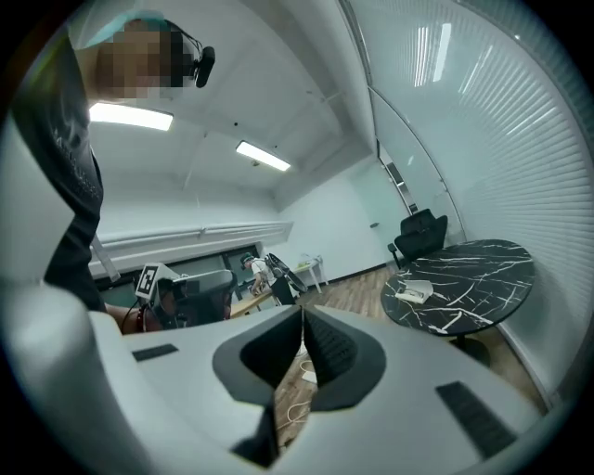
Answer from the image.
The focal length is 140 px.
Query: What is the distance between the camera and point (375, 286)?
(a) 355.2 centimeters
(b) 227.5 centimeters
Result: b
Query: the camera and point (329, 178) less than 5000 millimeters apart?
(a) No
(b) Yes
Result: b
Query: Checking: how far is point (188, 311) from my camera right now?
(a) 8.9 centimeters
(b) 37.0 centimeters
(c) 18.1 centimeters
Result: c
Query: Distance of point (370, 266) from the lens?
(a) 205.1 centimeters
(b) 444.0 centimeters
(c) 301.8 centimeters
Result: c
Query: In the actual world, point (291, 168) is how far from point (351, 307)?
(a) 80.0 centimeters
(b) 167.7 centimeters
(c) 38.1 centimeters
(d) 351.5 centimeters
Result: d
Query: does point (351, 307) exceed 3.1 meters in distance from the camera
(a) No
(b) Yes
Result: a
